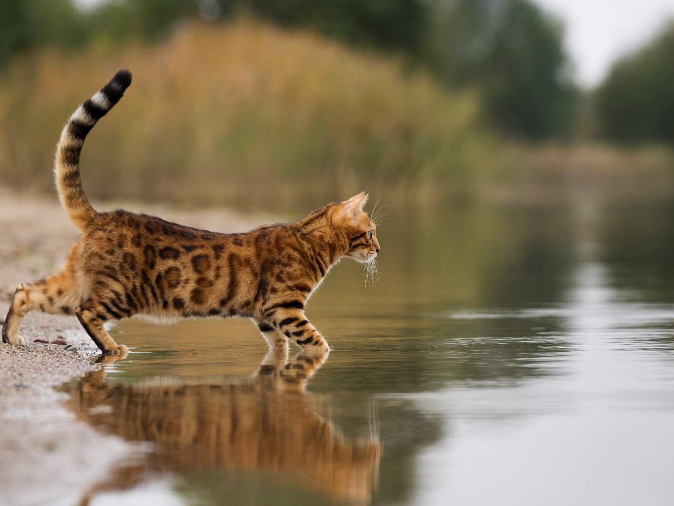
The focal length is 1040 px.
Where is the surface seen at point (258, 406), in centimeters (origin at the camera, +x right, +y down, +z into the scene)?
(-30, 58, 394)

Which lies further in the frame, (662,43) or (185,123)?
(662,43)

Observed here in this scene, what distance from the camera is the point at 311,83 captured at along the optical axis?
21637 millimetres

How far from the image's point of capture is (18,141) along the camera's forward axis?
58.8 feet

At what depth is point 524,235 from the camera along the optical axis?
1574 cm

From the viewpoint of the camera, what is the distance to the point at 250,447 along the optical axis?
329 cm

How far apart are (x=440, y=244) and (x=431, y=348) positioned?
8138 mm

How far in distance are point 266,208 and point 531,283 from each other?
32.8 ft

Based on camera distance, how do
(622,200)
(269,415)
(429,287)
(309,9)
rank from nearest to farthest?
(269,415)
(429,287)
(622,200)
(309,9)

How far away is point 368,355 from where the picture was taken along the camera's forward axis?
5.30 metres

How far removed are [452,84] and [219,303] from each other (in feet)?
150

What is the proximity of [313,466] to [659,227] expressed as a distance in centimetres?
1534

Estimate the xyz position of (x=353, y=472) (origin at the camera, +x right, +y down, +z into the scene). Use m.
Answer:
(0.05, 0.64, 3.04)

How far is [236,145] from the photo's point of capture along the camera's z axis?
19.7 metres

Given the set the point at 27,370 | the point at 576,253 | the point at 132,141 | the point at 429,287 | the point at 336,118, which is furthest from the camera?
the point at 336,118

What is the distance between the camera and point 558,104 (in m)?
59.8

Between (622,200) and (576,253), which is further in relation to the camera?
(622,200)

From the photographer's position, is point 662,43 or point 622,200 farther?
point 662,43

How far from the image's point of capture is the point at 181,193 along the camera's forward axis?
1904 centimetres

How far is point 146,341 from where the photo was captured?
5971 millimetres

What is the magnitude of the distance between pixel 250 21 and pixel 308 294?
21614 mm

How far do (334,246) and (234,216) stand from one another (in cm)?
931

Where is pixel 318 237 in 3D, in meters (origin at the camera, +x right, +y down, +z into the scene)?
(-0.11, -0.09, 6.05)
